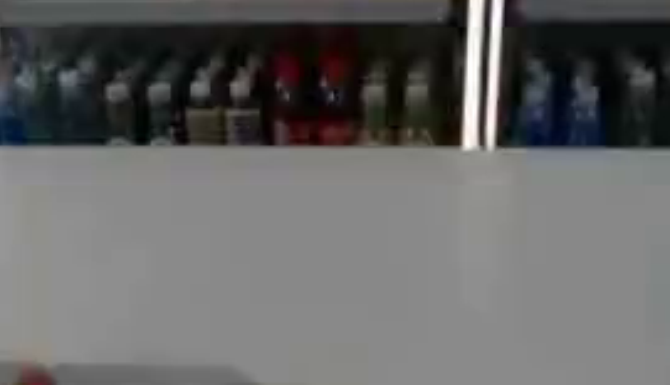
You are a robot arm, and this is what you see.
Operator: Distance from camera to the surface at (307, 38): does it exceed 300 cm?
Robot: No.
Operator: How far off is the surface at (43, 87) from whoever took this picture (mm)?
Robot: 1402 mm.
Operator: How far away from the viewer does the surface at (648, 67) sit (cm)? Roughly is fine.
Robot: 133 cm.
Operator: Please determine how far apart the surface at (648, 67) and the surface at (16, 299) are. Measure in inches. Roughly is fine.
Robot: 46 in.
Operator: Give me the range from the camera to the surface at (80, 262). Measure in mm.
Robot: 440 mm.
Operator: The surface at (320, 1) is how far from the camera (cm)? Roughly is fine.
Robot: 127 cm.
